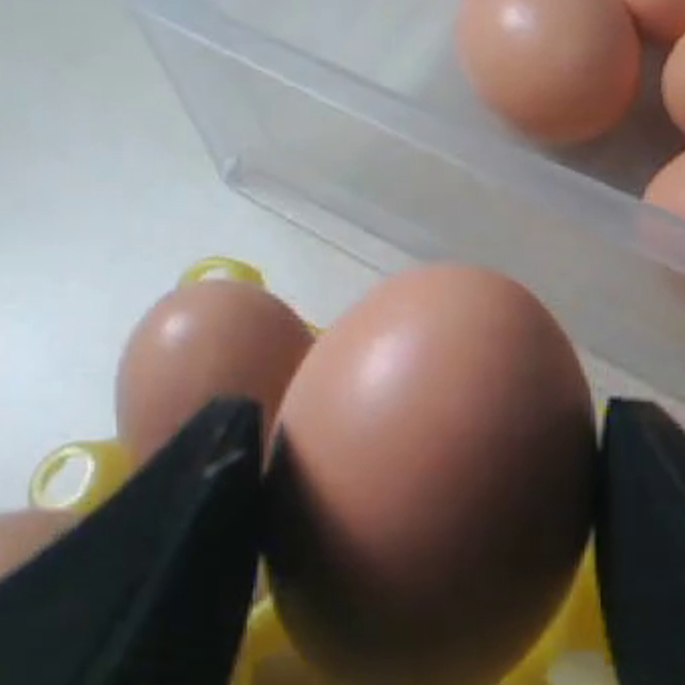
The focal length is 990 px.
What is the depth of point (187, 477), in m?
0.09
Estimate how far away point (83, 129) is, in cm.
31.2
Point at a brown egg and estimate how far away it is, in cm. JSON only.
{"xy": [432, 469], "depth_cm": 10.4}
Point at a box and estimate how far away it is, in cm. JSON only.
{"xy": [366, 135], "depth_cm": 21.1}
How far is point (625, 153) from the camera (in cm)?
26.8
